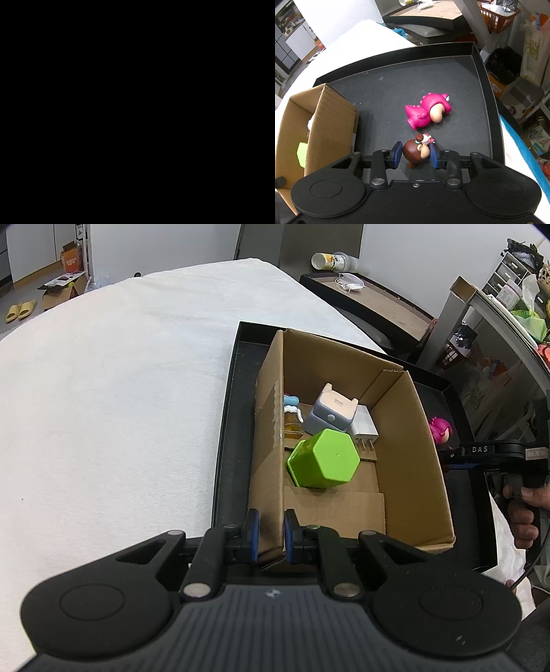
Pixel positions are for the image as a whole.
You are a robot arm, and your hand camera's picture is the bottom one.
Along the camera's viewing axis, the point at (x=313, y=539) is 0.098 m out.
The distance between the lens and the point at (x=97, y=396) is 0.263 m.
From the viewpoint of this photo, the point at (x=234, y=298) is 0.431 m away.
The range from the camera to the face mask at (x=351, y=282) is 0.675 m.
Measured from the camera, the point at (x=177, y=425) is 0.269 m away.
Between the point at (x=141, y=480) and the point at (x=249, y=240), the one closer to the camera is the point at (x=141, y=480).
